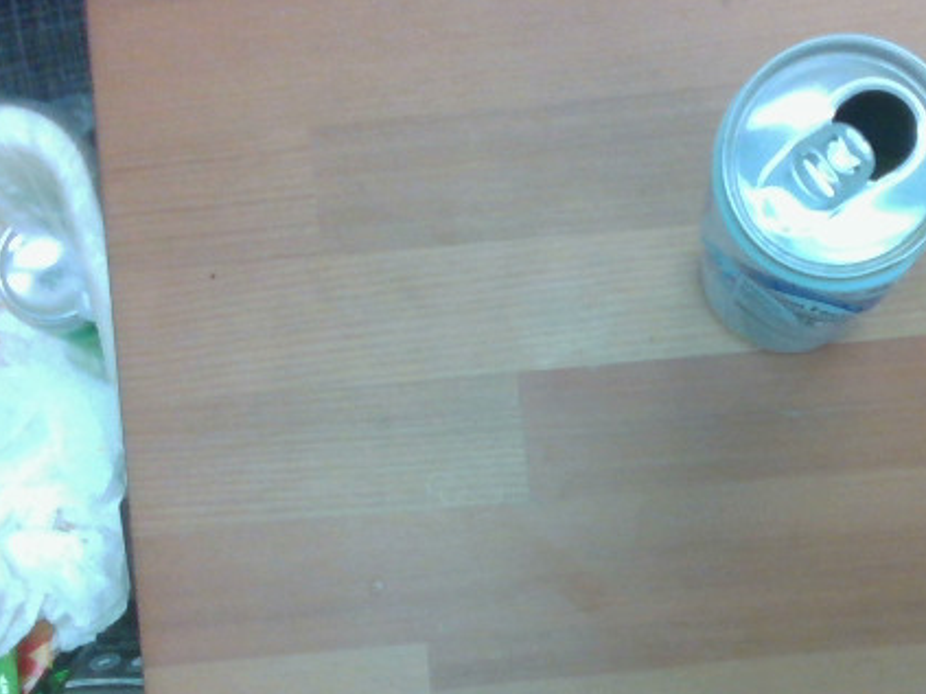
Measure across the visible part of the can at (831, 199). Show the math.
True span ≈ 5.2 cm
Edges: (725, 119), (914, 261)
Span in the image = √((914 - 725)² + (261 - 119)²) = 236 px
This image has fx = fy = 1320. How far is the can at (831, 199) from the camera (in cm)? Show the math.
Depth = focal length × true span / span in the image = 1320 × 5.2 / 236 = 29.1 cm
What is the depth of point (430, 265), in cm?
42.8
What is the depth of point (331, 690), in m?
0.427
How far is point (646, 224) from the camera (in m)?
0.427
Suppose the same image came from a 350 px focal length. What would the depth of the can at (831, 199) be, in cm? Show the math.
Depth = focal length × true span / span in the image = 350 × 5.2 / 236 = 7.7 cm
